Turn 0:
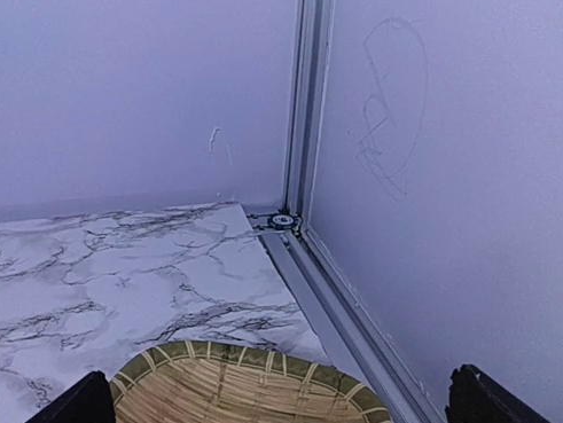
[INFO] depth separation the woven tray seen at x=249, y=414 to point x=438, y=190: 66 mm.
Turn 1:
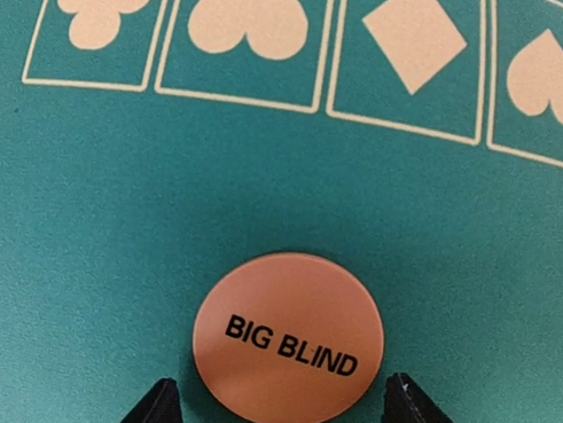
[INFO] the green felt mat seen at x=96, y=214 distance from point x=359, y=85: 78 mm.
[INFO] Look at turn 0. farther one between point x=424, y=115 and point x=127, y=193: Point x=127, y=193.
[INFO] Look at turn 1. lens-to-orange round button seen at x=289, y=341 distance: 95 mm.
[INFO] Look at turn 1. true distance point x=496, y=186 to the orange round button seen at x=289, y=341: 69 mm.
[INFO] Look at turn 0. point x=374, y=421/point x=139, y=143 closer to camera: Point x=374, y=421.
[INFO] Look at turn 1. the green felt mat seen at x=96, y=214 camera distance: 98 mm.
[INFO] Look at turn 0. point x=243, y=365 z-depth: 240 mm.
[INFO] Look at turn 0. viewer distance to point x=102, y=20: 373 mm.
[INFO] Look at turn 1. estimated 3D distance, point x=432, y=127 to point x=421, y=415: 70 mm.
